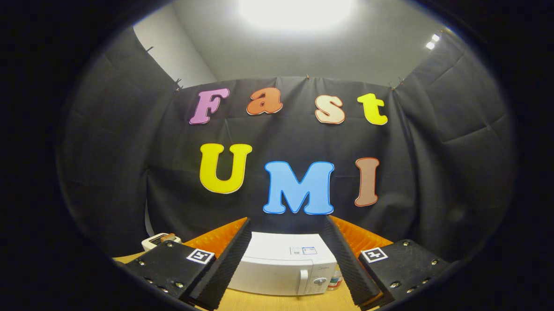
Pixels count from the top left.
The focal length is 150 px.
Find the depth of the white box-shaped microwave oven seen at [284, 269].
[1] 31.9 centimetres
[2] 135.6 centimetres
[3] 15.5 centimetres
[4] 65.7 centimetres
[1]
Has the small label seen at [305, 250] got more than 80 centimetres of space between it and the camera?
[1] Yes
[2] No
[2]
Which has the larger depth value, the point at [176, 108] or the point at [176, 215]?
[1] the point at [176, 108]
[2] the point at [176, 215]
[1]
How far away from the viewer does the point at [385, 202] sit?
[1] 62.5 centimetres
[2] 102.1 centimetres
[1]
